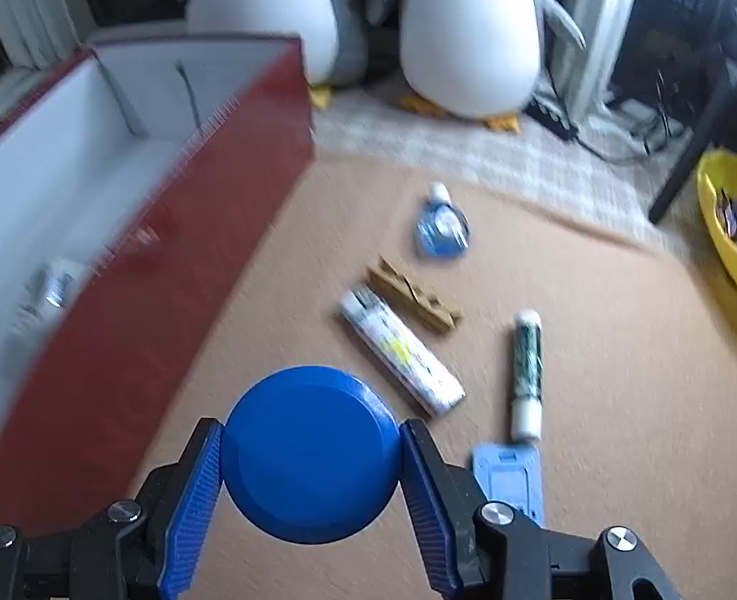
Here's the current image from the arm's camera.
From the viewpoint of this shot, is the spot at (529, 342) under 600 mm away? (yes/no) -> Yes
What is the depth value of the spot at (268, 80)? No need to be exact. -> Roughly 211 mm from the viewpoint.
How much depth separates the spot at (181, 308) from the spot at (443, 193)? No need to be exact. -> Something like 89 mm.
